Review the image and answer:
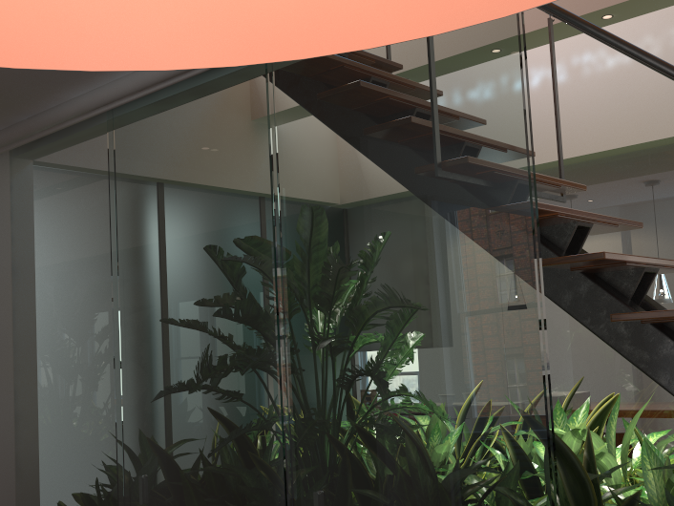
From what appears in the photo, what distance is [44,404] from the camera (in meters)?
3.67

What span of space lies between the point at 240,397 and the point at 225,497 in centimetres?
34

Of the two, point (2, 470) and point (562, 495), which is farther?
point (2, 470)

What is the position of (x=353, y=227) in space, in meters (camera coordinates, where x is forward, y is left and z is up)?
(2.47, -0.05, 0.07)

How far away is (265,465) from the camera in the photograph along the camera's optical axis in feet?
8.77

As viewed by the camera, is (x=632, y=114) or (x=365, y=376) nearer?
(x=365, y=376)

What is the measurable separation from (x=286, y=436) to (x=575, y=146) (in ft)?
8.72

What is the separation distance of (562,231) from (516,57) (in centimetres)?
72

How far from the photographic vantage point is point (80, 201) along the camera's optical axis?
11.6 feet

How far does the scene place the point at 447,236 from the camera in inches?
88.4

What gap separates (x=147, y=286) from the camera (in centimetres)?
314

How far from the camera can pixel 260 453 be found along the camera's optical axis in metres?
2.69

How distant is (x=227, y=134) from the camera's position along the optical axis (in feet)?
9.45

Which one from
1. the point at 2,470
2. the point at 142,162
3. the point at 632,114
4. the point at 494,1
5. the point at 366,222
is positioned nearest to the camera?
the point at 494,1

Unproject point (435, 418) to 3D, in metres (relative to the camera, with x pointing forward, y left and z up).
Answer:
(2.24, -0.26, -0.44)

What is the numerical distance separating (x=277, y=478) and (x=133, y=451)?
2.54ft

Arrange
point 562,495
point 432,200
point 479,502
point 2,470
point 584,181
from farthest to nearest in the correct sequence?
1. point 584,181
2. point 2,470
3. point 562,495
4. point 432,200
5. point 479,502

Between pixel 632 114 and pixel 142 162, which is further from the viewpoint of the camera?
pixel 632 114

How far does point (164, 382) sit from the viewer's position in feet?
10.00

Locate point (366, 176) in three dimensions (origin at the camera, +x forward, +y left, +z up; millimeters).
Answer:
(2452, -85, 222)

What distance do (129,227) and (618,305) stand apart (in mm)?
1813

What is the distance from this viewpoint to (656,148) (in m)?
4.38

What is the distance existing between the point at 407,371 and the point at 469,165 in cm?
58
